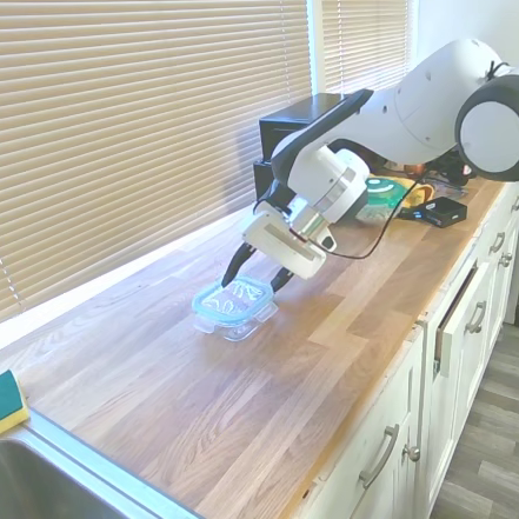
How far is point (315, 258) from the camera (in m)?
0.942
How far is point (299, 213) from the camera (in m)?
0.866
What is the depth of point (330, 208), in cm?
78.0
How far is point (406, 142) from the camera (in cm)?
59.8
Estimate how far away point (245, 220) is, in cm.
85.0
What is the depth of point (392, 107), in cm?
59.6
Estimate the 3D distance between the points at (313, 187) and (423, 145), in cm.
23.1
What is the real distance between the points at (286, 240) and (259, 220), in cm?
7.7
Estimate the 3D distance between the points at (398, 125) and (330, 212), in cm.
23.4
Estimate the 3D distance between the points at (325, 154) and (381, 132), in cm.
17.7
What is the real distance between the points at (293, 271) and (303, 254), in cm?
4.0
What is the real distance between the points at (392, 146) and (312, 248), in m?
0.355
